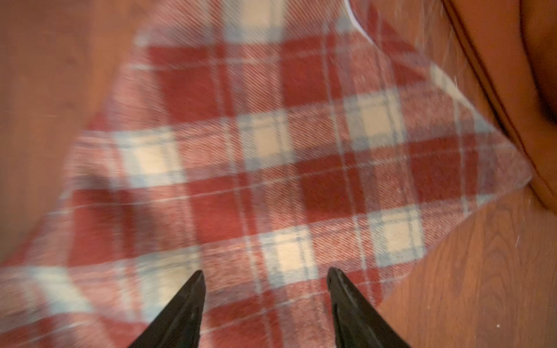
**Question:** So how far away from us is pixel <501, 161> in this picture?
**Answer:** 7 inches.

**Question:** What's the 3D distance pixel <164, 79> to pixel <122, 198>?
**Answer:** 4 inches.

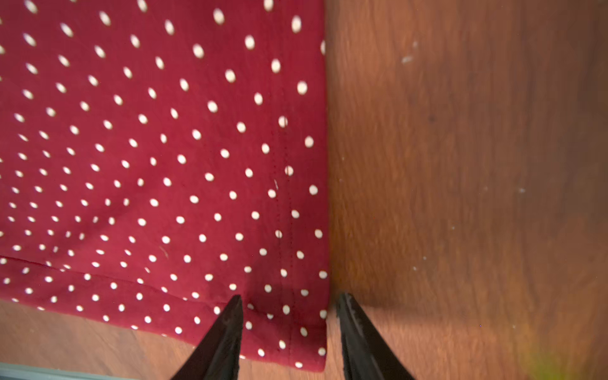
**Question:** So how far away from us is pixel <233, 320> in this picture?
**Answer:** 3 inches.

**Question:** What's the 3D distance pixel <233, 320> to pixel <111, 188>?
**Answer:** 3 inches.

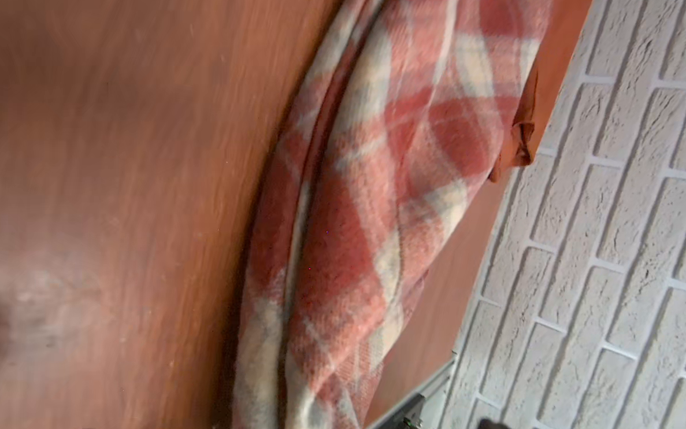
**Question:** So how far away from us is pixel <453, 216> in this picture?
**Answer:** 9 inches.

**Question:** What's the 3D distance pixel <202, 107> to pixel <453, 216>?
**Answer:** 6 inches.

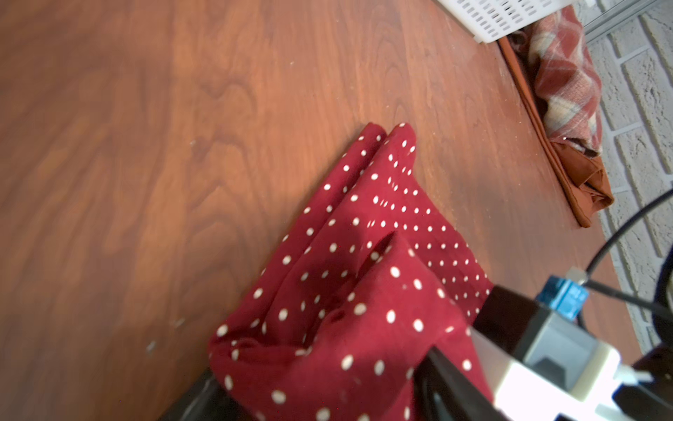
**Question:** So how far away from us is pixel <401, 179> in this picture?
**Answer:** 6 inches.

**Question:** What's the 3D distance pixel <302, 66> to pixel <309, 276>?
**Answer:** 5 inches.

